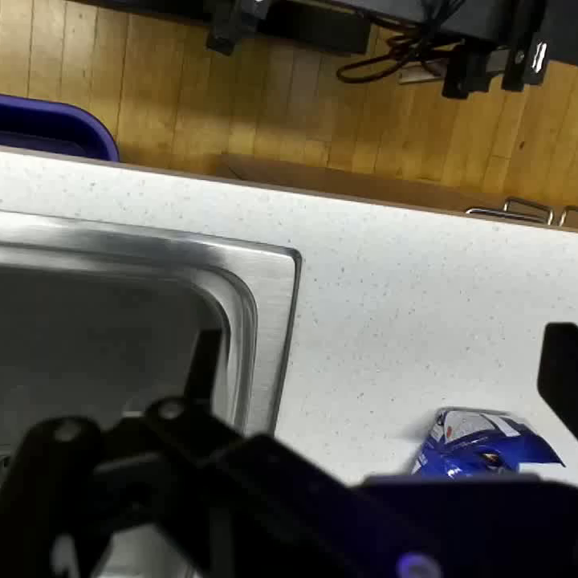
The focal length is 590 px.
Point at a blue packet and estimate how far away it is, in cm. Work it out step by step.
Pixel: (479, 442)
Opposite edges: (424, 442), (546, 442)
Span in pixels = 546 - 424 = 122 px
True span: about 10.2 cm
Depth = focal length * true span / span in pixels = 590 * 10.2 / 122 = 49.3 cm
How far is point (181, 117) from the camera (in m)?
1.26
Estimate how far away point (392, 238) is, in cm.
48.0
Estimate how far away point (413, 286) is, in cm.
49.8
